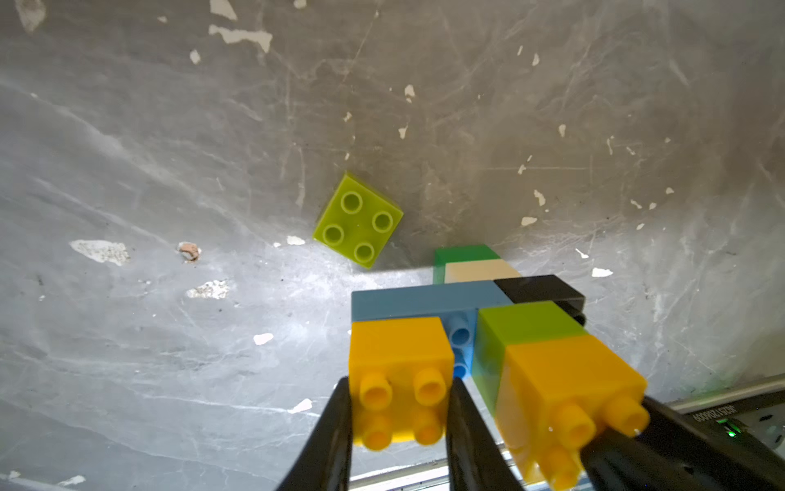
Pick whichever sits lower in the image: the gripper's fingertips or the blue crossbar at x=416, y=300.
the gripper's fingertips
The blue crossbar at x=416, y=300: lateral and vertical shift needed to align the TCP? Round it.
0.01m right, 0.02m up
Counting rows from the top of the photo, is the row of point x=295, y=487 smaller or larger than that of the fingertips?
larger
